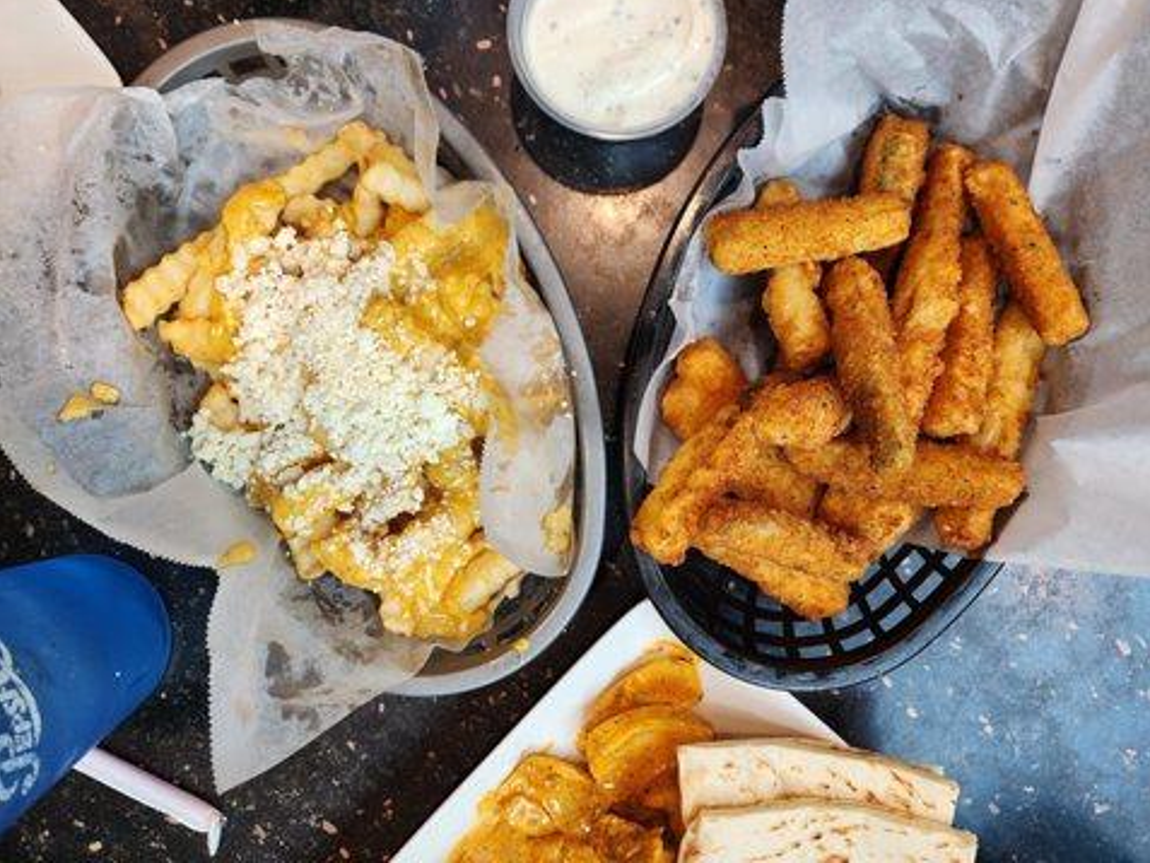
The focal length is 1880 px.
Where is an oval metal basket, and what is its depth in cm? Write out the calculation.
Pixel: (546, 276)
Edge pixels: (295, 20), (570, 618)
Size in the image = √((570 − 295)² + (618 − 20)²) = 658 px
Physical size ≈ 22.1 cm
Depth = focal length × physical size / size in the image = 1880 × 22.1 / 658 = 63.1 cm
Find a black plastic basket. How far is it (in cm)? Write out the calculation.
Pixel: (729, 596)
Edge pixels: (656, 268), (849, 683)
Size in the image = √((849 − 656)² + (683 − 268)²) = 458 px
Physical size ≈ 15.5 cm
Depth = focal length × physical size / size in the image = 1880 × 15.5 / 458 = 63.6 cm
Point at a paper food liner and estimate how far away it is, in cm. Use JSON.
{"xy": [1098, 184], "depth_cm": 60.3}
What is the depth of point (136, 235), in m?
0.622
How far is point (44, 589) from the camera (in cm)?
64.3
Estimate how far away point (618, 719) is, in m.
0.647
